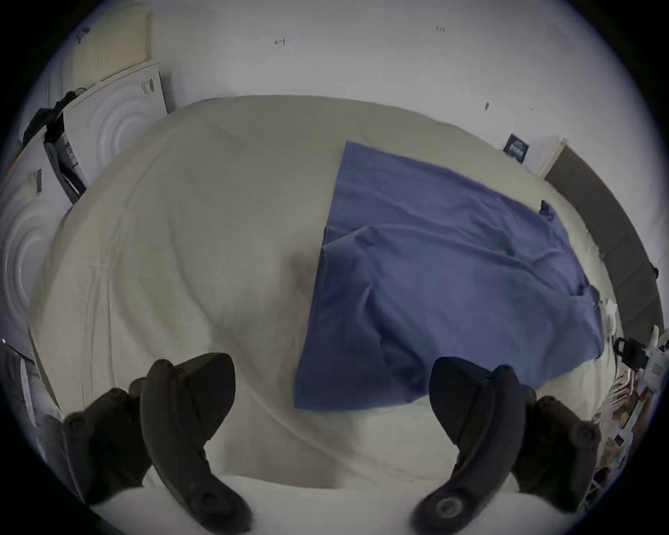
The point at (262, 193) is at a depth of 205 mm.
Straight-line distance, the point at (262, 193) to the point at (218, 151): 169 mm.
Looking at the point at (247, 182) and the point at (218, 151), what sits nearer the lens is the point at (247, 182).
Seen from the camera, the point at (296, 218) lies at a depth of 189 mm.
Looking through the camera, the point at (194, 184) is about 211 mm away.
Seen from the camera, the point at (217, 298) lies at a depth of 140 mm.
